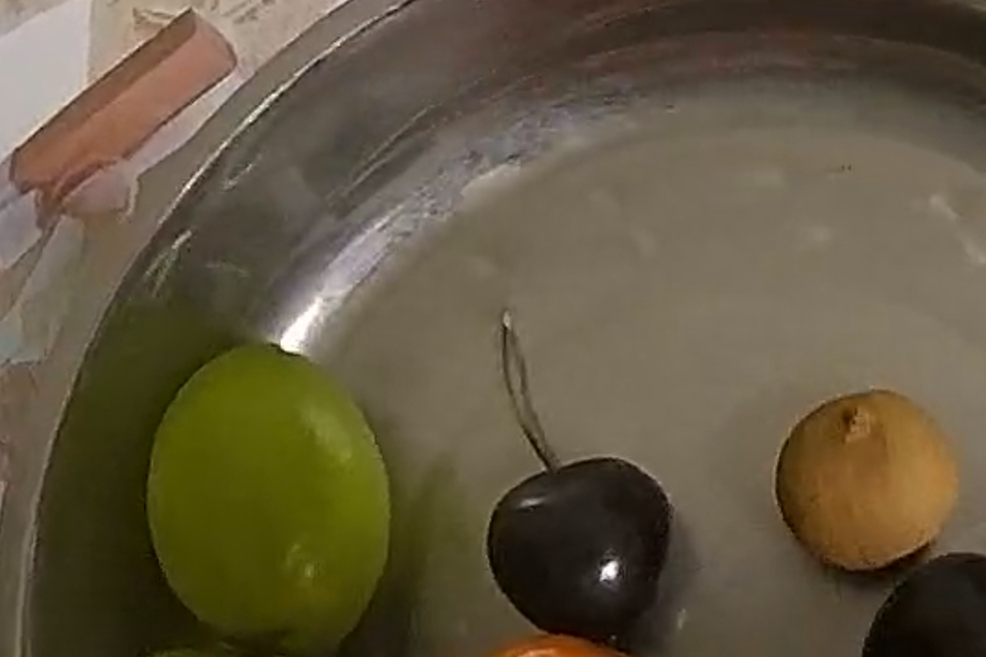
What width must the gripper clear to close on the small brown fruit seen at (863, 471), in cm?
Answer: About 2.5 cm, judging by the image.
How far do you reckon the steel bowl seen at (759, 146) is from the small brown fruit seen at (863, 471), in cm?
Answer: Close to 6.9 cm.
